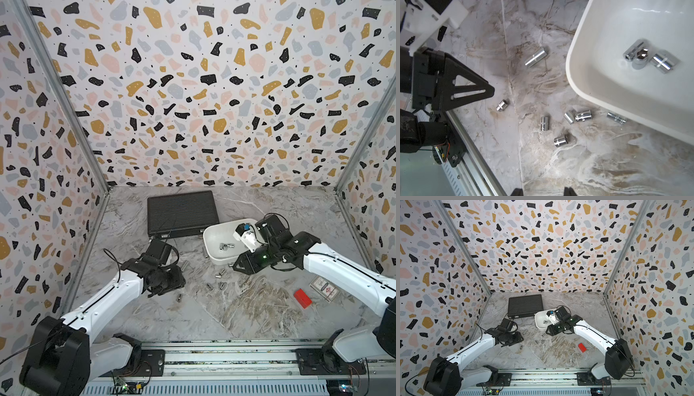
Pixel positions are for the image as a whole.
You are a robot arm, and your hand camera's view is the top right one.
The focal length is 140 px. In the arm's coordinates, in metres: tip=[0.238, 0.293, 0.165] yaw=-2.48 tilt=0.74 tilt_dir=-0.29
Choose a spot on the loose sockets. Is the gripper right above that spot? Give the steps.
Loose sockets: at (583, 115)
Spot straight below the gripper: (586, 160)
Gap right in the picture ≈ 0.000 m
Gap up in the picture ≈ 0.068 m
Picture right, in the arm's axes = (cos(yaw), sin(yaw)) = (cos(-2.48), sin(-2.48)) = (-0.789, -0.614)
Picture up, in the arm's axes = (-sin(yaw), cos(yaw)) = (0.614, -0.789)
Move = gap right * picture right + gap up * picture up = 0.000 * (-0.789, -0.614) + 0.068 * (0.614, -0.789) = (0.042, -0.054) m
Target = tip + move = (0.238, 0.293) + (0.042, -0.054) = (0.280, 0.239) m
Distance to move = sqrt(0.042^2 + (-0.054)^2) = 0.068 m
Lined up (within 0.02 m)? 0.068 >= 0.02, so no
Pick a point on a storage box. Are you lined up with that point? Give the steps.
Storage box: at (568, 67)
Spot straight below the gripper: (586, 160)
Gap right in the picture ≈ -0.005 m
Gap up in the picture ≈ 0.123 m
Picture right, in the arm's axes = (cos(yaw), sin(yaw)) = (cos(-2.48), sin(-2.48)) = (-0.789, -0.614)
Picture up, in the arm's axes = (-sin(yaw), cos(yaw)) = (0.614, -0.789)
Move = gap right * picture right + gap up * picture up = -0.005 * (-0.789, -0.614) + 0.123 * (0.614, -0.789) = (0.079, -0.094) m
Target = tip + move = (0.238, 0.293) + (0.079, -0.094) = (0.317, 0.199) m
Distance to move = sqrt(0.079^2 + (-0.094)^2) = 0.123 m
Lined up (within 0.02 m)? 0.123 >= 0.02, so no
